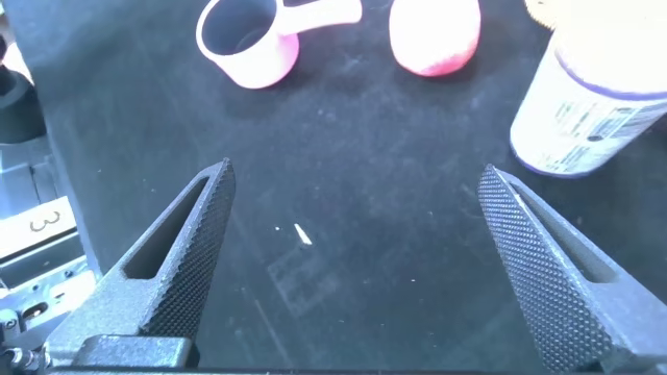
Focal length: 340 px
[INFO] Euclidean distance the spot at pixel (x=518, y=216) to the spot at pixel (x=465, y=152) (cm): 17.2
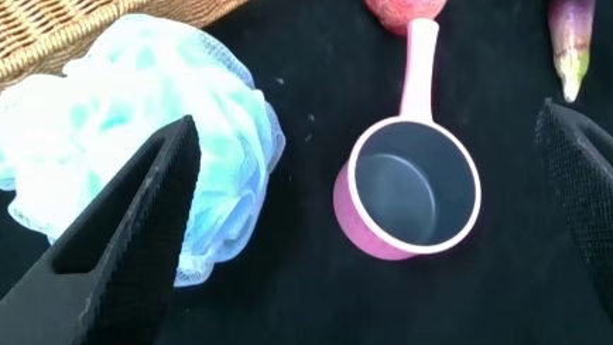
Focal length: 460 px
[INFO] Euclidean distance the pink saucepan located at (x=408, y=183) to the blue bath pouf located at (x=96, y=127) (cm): 21.3
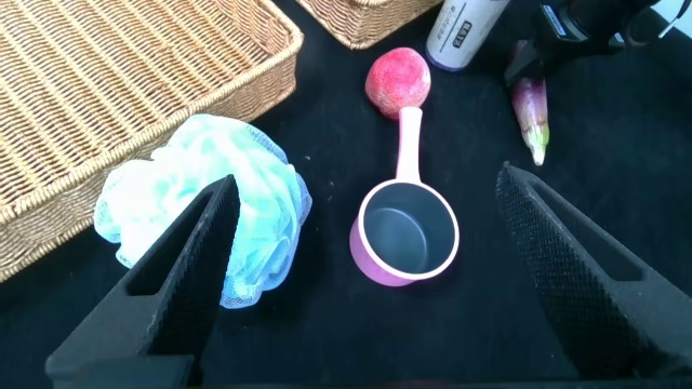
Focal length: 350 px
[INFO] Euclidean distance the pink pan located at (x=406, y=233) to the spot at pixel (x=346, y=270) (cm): 7.1
